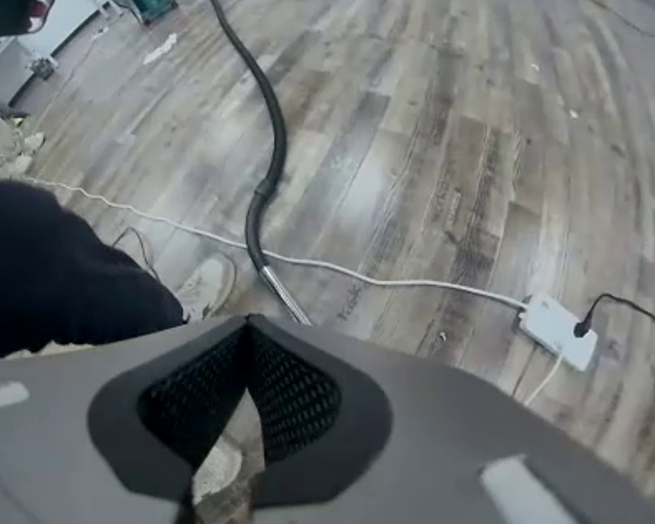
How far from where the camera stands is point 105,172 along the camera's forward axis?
2.422 ft

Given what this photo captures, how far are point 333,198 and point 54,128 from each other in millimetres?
1994

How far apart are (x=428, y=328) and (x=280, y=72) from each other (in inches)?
37.47

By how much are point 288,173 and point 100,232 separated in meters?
0.73

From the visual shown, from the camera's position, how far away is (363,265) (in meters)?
0.61

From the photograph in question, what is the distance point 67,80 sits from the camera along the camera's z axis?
107.1cm

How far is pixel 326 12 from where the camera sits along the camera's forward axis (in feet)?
2.79

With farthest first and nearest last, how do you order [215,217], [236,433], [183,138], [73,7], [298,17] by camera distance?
[73,7], [298,17], [183,138], [215,217], [236,433]

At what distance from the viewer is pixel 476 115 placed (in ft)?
2.21

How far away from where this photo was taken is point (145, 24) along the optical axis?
107.4 centimetres

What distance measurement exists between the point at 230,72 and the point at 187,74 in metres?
0.27

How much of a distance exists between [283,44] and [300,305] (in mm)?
1040

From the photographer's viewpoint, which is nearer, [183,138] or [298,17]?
[183,138]

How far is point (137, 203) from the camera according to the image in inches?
27.09

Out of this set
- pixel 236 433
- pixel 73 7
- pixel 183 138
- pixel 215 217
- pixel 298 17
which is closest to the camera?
pixel 236 433

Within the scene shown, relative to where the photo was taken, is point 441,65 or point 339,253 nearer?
point 339,253

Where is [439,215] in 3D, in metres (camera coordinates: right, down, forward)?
(0.277, -0.103, 0.622)

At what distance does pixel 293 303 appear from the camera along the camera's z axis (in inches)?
23.43

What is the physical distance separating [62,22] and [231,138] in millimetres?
4340

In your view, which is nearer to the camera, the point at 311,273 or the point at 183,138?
the point at 311,273

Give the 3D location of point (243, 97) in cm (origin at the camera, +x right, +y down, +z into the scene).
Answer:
(-28.4, -60.2, 75.8)

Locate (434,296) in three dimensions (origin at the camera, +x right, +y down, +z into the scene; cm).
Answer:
(23.8, 8.1, 58.4)

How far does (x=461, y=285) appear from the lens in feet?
1.92
